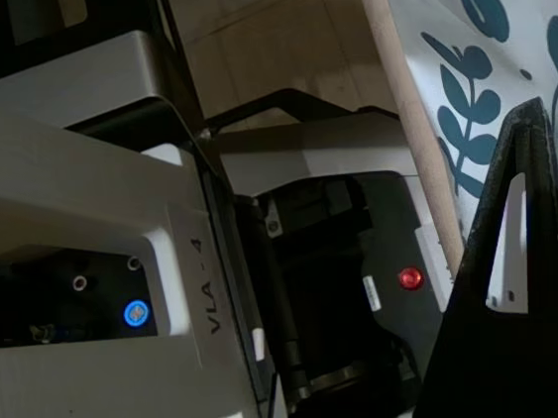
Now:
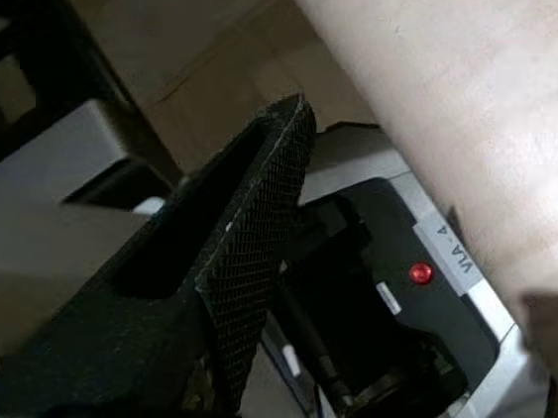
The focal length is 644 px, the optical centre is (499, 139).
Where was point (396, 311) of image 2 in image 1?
[376, 308]
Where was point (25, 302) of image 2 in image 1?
[10, 227]
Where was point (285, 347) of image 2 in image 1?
[256, 329]
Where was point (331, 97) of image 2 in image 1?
[371, 79]
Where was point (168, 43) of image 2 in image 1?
out of view
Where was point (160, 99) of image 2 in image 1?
[209, 31]
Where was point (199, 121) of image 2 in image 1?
[240, 63]
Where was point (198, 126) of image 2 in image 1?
[238, 68]
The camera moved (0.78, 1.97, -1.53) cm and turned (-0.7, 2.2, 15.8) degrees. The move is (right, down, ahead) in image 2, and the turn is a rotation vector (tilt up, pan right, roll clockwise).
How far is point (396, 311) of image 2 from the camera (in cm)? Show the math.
Same point in image 1: (376, 308)
Lens distortion: small
Without the rotation = (376, 308) rotated by (0.7, -2.2, -15.8) degrees = (401, 331)
Parallax in y = 331 - 311 = 20 px
Pixels from centre = 331 - 139 = 192 px
Depth = (focal length · move down - pixels from centre · move ahead) / parallax = (644 · 1.97 - 192 · (-1.53)) / 20 = (1268.68 - (-293.76)) / 20 = 1562.44 / 20 = 78.1 cm
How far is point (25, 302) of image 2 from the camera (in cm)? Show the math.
Same point in image 1: (10, 227)
Lens distortion: too large to triangulate
Estimated depth ≈ 28.4 cm
